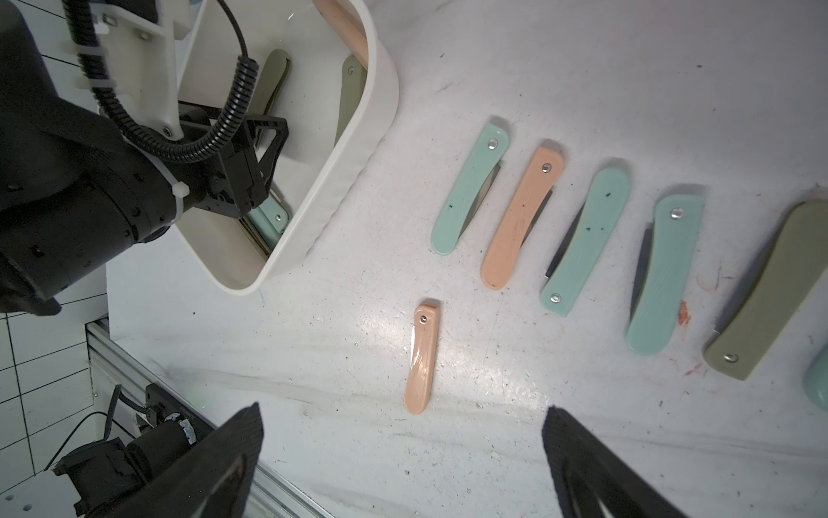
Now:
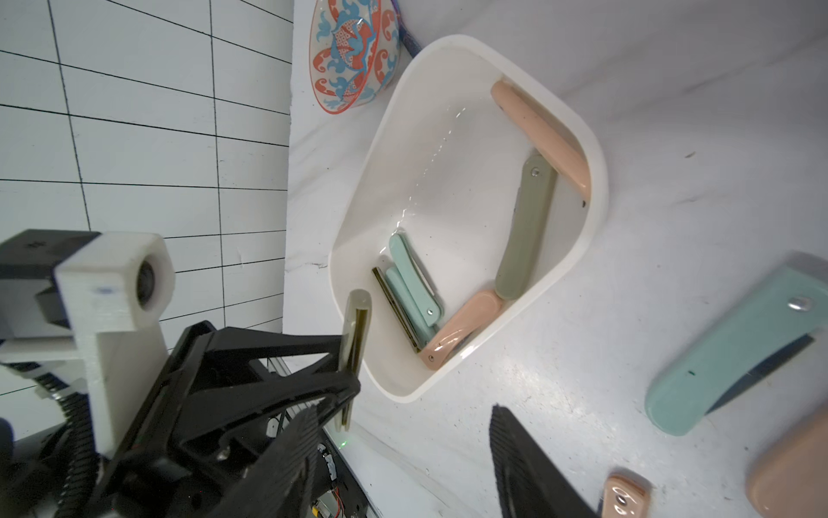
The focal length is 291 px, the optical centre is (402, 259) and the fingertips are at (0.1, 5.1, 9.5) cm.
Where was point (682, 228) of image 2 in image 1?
[441, 109]
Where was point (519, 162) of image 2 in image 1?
[340, 64]
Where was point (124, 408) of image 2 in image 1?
out of view
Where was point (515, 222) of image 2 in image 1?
[340, 118]
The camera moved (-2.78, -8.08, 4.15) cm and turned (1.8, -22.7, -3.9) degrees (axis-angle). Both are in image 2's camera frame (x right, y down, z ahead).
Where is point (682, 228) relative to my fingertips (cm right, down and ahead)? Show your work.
Same point in image 1: (441, 109)
Lens distortion: small, but non-square pixels can throw off triangulation
Depth ≈ 15.5 cm
Right of the camera ≈ 15.0 cm
Down from the camera ≈ -1.5 cm
From the fingertips = (right, down, depth) - fingertips = (15.0, -1.5, 15.5) - (0.1, 5.1, 9.5) = (14.9, -6.6, 6.0) cm
Would the fingertips close on that exact spot? no
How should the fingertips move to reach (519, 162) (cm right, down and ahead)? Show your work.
Same point in image 1: (340, 64)
Lens distortion: small, but non-square pixels can throw off triangulation
Depth ≈ 21.5 cm
Right of the camera ≈ 8.7 cm
Down from the camera ≈ -6.6 cm
From the fingertips = (right, down, depth) - fingertips = (8.7, -6.6, 21.5) - (0.1, 5.1, 9.5) = (8.6, -11.7, 12.0) cm
Would the fingertips close on that exact spot? no
